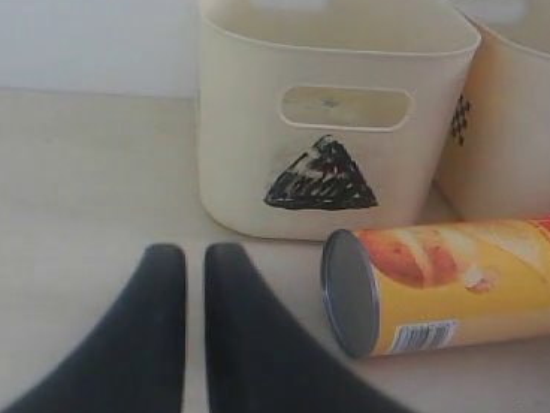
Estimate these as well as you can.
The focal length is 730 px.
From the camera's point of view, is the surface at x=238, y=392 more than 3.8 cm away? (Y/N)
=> Y
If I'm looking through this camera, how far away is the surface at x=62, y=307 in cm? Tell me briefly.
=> Maybe 41.8 cm.
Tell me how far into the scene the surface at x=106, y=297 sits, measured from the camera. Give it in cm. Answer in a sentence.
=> I'd say 43.1 cm.
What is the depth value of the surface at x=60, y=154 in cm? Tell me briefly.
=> Maybe 56.4 cm.
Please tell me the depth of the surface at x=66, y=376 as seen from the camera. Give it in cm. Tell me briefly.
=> Around 7.7 cm.
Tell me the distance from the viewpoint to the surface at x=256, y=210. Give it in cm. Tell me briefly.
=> Roughly 48.6 cm from the viewpoint.
